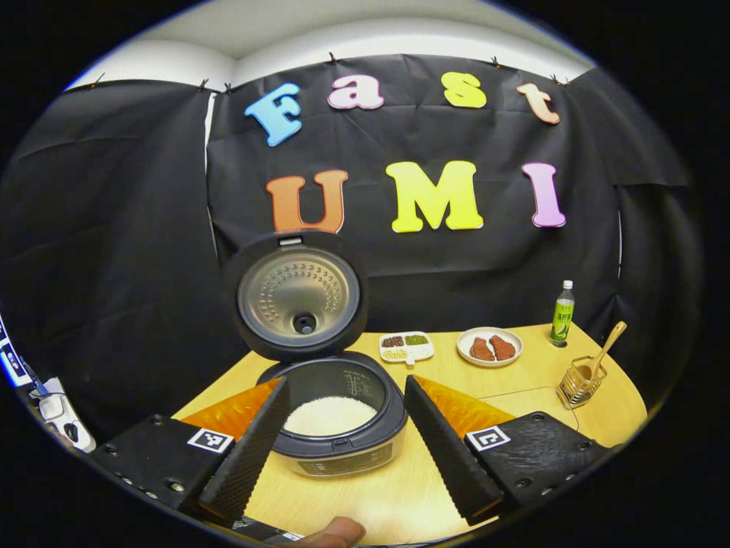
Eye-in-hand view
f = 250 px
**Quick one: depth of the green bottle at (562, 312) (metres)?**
~0.511 m

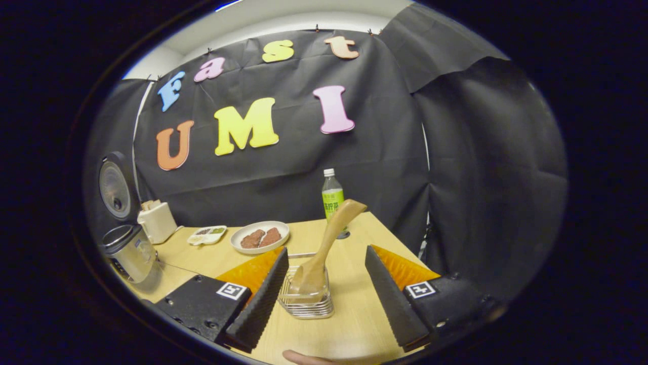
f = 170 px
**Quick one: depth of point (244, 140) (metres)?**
~0.692 m

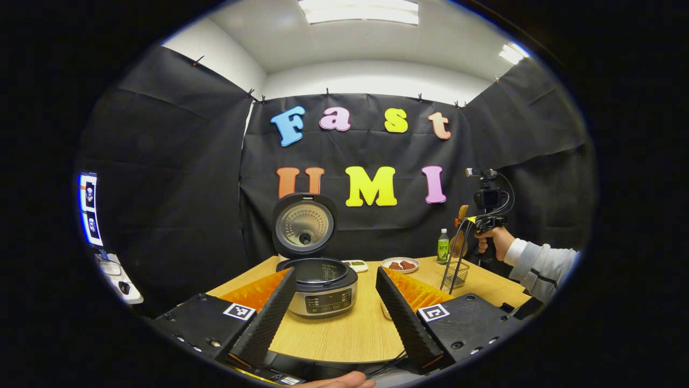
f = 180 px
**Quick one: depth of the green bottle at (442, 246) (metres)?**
~0.747 m

